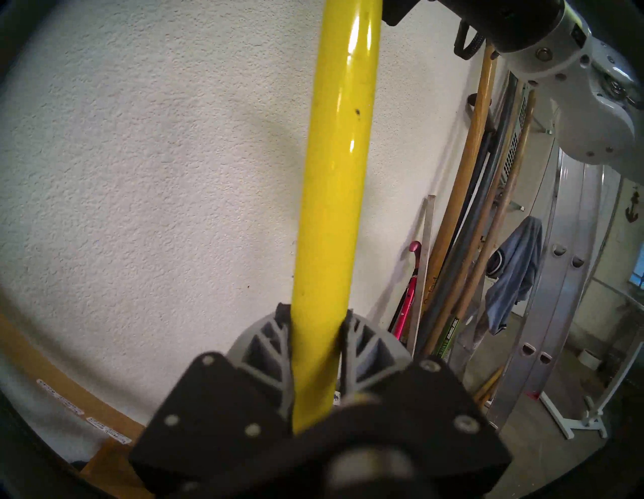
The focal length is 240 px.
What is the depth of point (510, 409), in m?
0.645
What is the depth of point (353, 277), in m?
0.509
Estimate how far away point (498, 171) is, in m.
0.701
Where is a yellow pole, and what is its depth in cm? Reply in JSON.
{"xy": [347, 52], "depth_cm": 9.0}
